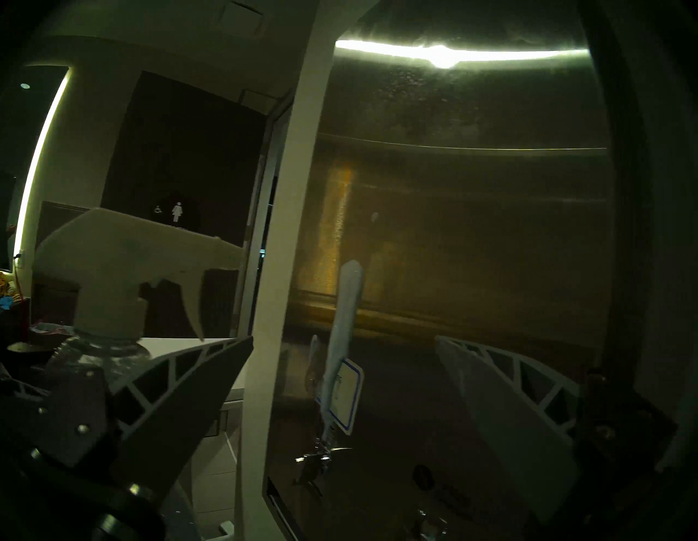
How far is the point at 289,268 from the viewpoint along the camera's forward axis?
0.478 metres

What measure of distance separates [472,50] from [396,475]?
292 mm

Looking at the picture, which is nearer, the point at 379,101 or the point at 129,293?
the point at 129,293

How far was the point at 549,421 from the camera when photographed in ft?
0.170

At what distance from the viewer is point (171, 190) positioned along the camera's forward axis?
1539 mm

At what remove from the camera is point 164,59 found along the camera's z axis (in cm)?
147.9

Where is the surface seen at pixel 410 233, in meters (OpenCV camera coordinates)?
(0.046, -0.025, 0.184)

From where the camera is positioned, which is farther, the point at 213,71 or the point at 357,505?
the point at 213,71

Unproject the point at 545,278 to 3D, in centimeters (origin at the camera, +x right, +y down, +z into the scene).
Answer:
(9.2, 0.4, 11.2)

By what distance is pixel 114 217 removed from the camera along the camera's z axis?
10.7 cm

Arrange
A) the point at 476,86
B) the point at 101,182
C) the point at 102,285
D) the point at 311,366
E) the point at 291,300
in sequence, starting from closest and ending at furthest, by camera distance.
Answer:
1. the point at 102,285
2. the point at 476,86
3. the point at 311,366
4. the point at 291,300
5. the point at 101,182

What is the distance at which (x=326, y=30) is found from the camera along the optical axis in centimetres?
53.0

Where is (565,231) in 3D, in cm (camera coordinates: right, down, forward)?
(9.9, -1.7, 10.7)

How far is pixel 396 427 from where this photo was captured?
169 millimetres

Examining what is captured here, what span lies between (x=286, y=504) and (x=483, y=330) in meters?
0.316

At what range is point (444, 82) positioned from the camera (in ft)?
0.569

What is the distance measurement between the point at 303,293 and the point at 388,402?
15.9 centimetres

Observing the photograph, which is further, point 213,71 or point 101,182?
point 213,71

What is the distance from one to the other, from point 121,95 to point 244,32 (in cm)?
90.0

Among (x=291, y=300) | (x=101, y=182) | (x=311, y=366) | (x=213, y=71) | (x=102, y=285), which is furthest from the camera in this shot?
(x=213, y=71)

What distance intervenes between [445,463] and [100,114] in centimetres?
227.6

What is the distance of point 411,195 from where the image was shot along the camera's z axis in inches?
7.37

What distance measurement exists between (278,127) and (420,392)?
2.183 metres
